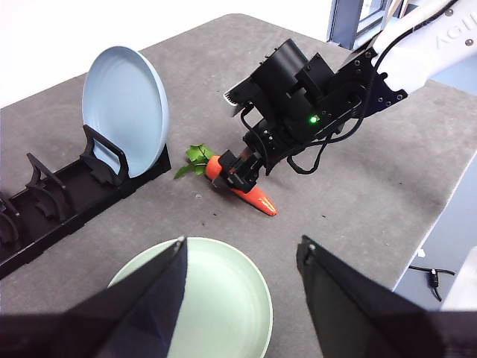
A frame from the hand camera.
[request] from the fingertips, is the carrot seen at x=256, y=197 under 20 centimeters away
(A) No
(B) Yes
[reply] A
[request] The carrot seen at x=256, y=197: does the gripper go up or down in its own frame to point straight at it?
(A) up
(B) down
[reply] B
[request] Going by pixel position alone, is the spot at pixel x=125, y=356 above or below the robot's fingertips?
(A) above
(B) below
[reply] B
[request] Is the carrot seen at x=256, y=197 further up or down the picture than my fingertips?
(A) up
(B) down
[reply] A
